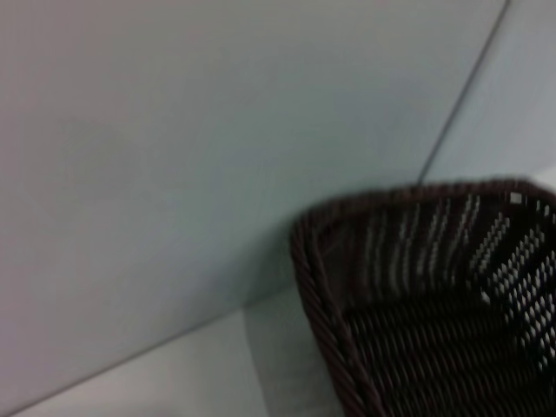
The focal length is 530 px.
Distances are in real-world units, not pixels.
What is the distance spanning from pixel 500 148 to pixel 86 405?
37.7 cm

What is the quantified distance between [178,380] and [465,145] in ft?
0.900

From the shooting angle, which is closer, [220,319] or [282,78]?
[282,78]

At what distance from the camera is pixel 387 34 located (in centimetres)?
26.5

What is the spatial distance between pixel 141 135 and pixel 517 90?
0.948 ft

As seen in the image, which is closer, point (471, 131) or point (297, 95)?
point (297, 95)

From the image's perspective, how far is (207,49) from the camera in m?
0.214

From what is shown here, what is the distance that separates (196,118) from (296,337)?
0.226 meters

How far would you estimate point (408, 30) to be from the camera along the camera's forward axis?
0.272m

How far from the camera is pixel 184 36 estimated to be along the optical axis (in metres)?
0.205

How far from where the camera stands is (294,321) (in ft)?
1.369

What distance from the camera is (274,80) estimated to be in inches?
9.70

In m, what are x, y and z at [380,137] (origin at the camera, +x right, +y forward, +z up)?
(0.067, 0.331, 0.046)

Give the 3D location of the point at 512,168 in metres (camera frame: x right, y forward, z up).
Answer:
(0.223, 0.496, 0.040)

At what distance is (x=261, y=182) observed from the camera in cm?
30.1

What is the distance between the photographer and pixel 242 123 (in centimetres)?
25.7
